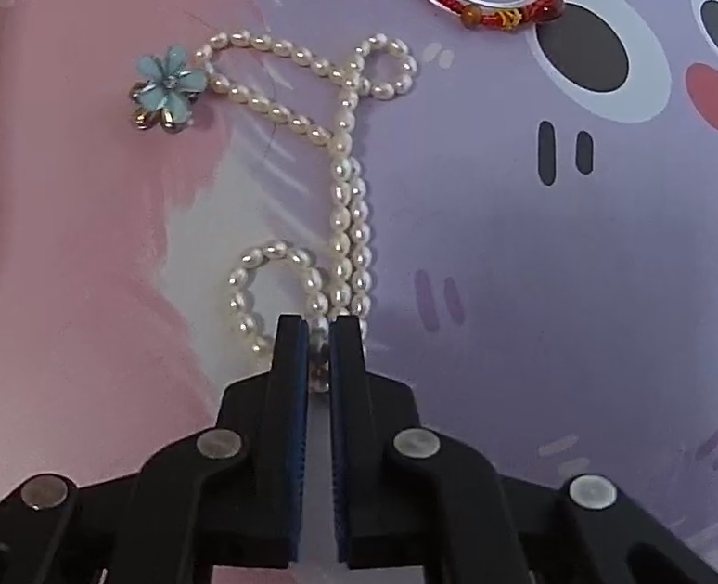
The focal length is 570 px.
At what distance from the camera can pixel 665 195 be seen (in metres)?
0.173

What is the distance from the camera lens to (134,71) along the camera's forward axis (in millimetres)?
146

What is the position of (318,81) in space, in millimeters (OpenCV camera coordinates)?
(-12, -61, 157)

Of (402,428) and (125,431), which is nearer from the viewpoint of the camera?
(402,428)

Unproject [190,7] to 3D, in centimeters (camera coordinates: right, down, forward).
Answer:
(-5.2, -8.6, 15.5)

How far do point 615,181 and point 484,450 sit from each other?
0.094 meters

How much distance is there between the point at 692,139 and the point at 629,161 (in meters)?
0.037

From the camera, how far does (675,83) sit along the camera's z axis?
7.39 inches

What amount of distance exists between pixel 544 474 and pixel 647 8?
0.186 metres

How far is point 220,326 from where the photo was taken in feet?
0.449

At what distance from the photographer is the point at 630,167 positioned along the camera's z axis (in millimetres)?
172

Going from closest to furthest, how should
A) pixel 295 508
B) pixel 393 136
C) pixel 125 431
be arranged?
1. pixel 295 508
2. pixel 125 431
3. pixel 393 136

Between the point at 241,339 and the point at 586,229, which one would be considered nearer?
the point at 241,339

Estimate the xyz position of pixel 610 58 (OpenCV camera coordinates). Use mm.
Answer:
(95, -81, 183)

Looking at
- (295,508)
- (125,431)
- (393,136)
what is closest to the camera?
(295,508)

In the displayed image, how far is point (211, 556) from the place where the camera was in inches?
2.85

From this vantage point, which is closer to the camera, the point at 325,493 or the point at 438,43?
the point at 325,493

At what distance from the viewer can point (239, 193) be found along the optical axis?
145 millimetres

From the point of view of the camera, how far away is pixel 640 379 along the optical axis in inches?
6.12

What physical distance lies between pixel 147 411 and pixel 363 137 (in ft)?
0.306

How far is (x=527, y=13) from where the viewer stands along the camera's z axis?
171mm

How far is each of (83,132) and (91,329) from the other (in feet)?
0.181

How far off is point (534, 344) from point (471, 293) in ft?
0.076
